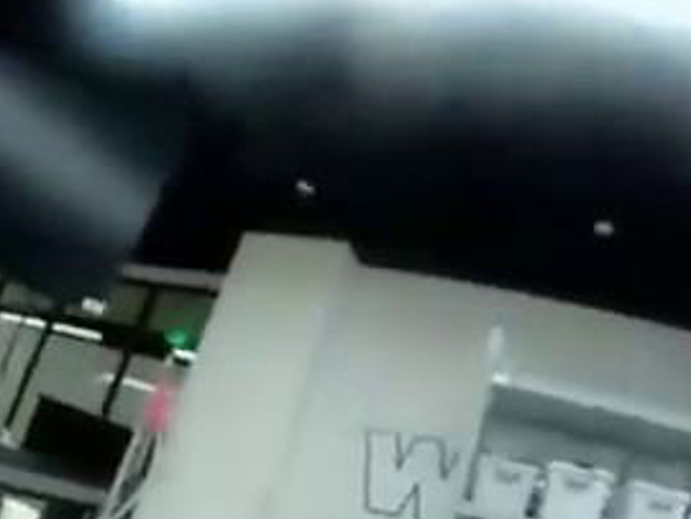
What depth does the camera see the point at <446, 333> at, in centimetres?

299.6 cm

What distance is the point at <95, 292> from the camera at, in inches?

27.6 in

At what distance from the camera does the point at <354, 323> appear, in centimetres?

311.0 cm

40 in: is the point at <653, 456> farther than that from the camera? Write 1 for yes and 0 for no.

1

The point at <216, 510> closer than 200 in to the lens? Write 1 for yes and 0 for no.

1

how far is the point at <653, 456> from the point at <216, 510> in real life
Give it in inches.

90.8 in

